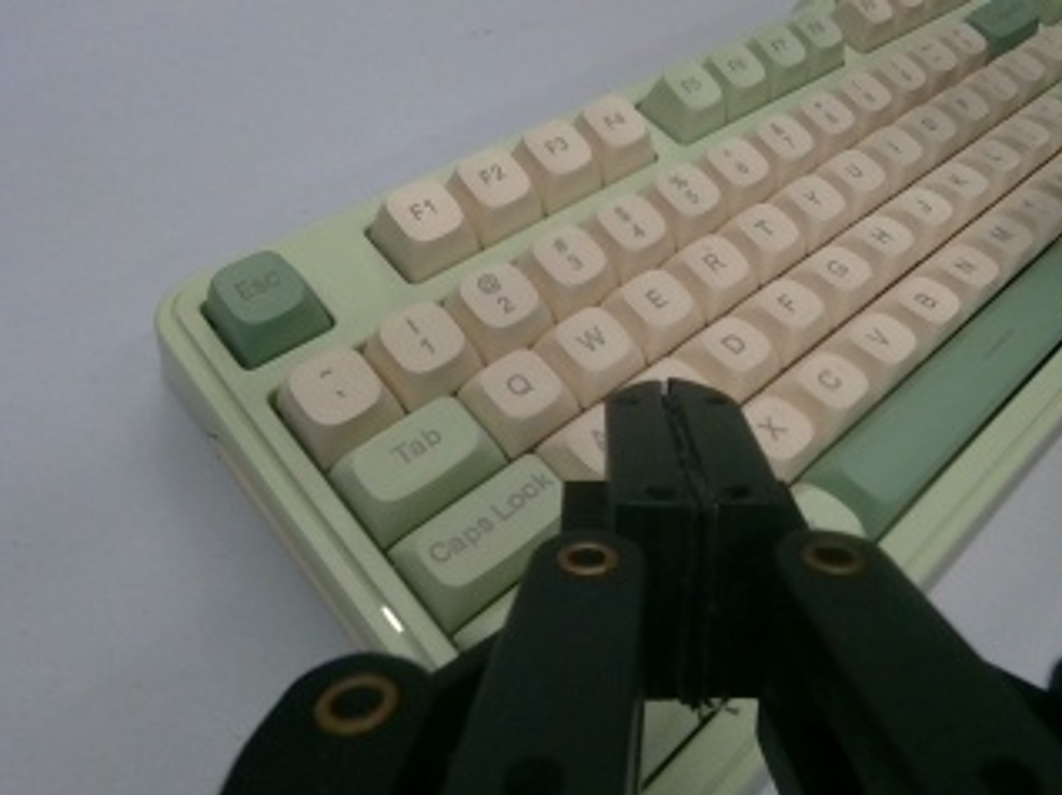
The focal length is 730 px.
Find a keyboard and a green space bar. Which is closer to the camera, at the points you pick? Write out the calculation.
Keyboard: at (829, 225), depth ≈ 18.2 cm
Green space bar: at (876, 472), depth ≈ 14.2 cm
Compare the depths: 14.2 < 18.2
Closer: green space bar
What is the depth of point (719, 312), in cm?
16.4
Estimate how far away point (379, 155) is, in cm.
22.5
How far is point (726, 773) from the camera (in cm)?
11.0
